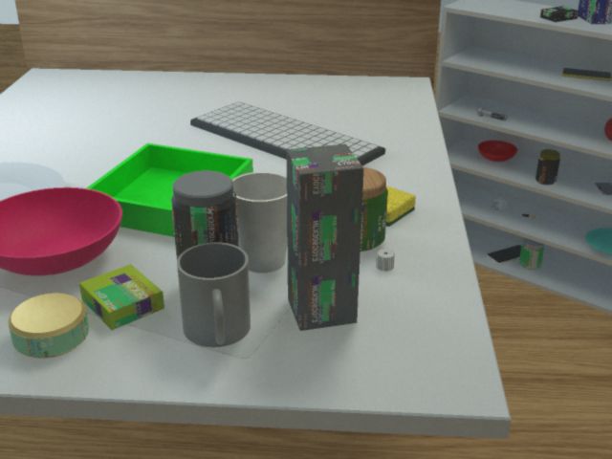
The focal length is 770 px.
further back: the surface at (245, 135) or the bowl at (55, 229):
surface at (245, 135)
point-to-point distance the box at (121, 296)–the keyboard at (277, 132) (cm):
56.5
the surface at (220, 200) distance from viewpoint (cm):
88.6
the keyboard at (277, 132) depth from viewpoint (cm):
139.2
the mug at (214, 294) z distance from camera (cm):
82.8
depth reading for the box at (121, 296) (cm):
91.8
